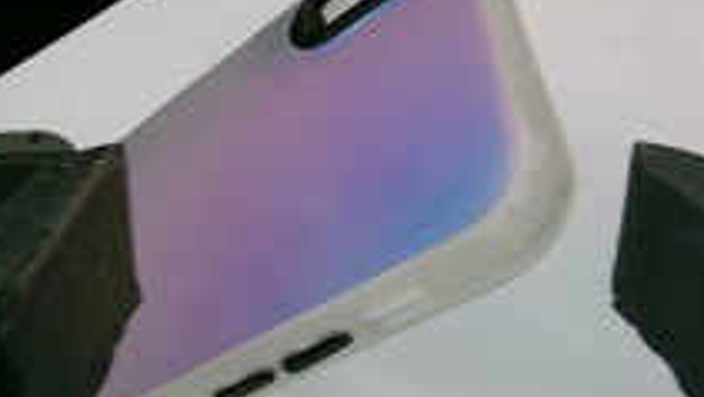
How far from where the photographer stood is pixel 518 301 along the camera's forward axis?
26.0 centimetres

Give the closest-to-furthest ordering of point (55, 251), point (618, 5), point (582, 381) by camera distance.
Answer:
point (55, 251) → point (582, 381) → point (618, 5)

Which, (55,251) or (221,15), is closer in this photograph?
(55,251)

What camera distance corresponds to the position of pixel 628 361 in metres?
0.236

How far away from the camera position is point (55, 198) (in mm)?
82

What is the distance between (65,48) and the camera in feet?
1.568

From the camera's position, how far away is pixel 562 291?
26.0cm

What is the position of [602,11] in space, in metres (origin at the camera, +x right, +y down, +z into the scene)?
(0.127, -0.096, 0.371)

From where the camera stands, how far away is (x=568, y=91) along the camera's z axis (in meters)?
0.333

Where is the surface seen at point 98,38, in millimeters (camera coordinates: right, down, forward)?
(-173, -109, 478)

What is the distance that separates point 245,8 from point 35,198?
1.313 ft

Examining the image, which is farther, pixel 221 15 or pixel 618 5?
pixel 221 15

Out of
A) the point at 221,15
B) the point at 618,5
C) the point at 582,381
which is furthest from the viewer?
the point at 221,15

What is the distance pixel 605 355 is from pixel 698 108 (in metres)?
0.128

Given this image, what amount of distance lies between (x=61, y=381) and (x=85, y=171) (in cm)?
2.7

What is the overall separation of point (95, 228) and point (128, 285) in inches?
0.77

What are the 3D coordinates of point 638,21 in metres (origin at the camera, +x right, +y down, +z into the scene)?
(0.140, -0.087, 0.358)

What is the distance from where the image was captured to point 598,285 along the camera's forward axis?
0.259 m

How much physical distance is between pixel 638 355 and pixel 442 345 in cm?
6.2

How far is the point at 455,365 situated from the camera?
0.815ft

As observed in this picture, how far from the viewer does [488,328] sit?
25.6cm

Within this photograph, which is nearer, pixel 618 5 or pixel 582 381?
pixel 582 381

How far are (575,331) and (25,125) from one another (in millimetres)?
331
